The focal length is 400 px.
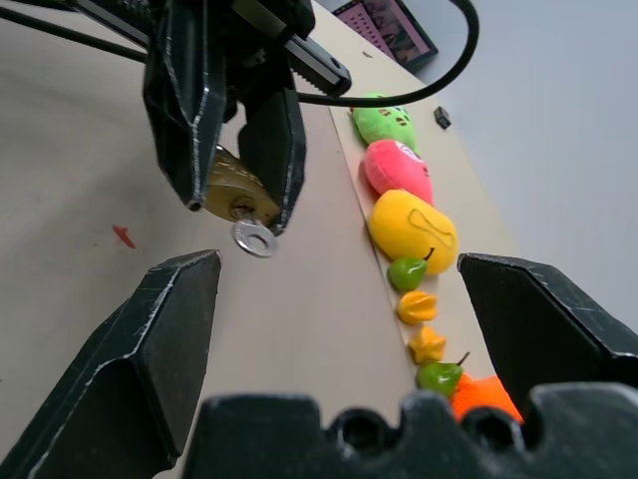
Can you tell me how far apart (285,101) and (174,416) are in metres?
0.12

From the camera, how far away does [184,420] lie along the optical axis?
7.0 centimetres

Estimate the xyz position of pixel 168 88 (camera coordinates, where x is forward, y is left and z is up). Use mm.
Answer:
(99, 37, 37)

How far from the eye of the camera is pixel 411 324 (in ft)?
1.13

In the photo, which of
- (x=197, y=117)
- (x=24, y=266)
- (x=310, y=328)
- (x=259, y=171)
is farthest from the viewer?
(x=310, y=328)

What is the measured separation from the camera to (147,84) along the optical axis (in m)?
0.10

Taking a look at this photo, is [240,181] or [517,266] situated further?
[240,181]

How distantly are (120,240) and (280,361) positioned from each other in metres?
0.11

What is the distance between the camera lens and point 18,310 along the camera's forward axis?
16.2 centimetres

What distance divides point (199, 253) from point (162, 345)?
39mm

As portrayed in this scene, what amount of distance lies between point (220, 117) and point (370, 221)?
280mm

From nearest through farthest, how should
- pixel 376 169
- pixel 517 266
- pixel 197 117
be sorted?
pixel 517 266, pixel 197 117, pixel 376 169

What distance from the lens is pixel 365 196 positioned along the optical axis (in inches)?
16.53

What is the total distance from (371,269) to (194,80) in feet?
0.90

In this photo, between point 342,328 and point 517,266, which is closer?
point 517,266

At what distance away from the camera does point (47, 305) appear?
0.17 meters

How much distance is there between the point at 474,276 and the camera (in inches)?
3.73

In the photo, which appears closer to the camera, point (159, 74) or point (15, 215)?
point (159, 74)

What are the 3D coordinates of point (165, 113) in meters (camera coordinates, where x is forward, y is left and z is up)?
(0.100, 0.038, 0.031)

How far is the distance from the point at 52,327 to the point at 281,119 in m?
0.13

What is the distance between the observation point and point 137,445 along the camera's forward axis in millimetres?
61

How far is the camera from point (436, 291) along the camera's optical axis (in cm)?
40.2

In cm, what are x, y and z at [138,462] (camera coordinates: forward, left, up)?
(6.0, 2.8, -3.5)
